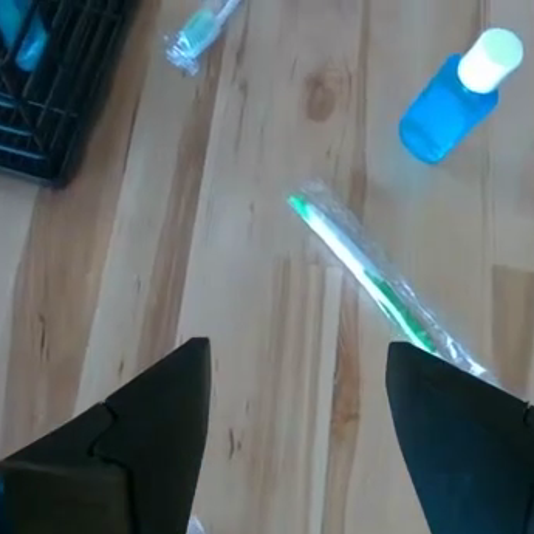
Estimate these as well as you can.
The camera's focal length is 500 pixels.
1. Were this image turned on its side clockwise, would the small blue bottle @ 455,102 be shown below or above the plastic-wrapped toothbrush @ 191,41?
below
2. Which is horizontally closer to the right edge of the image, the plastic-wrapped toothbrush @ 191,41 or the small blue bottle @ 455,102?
the small blue bottle
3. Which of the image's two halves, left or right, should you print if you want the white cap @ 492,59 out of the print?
left
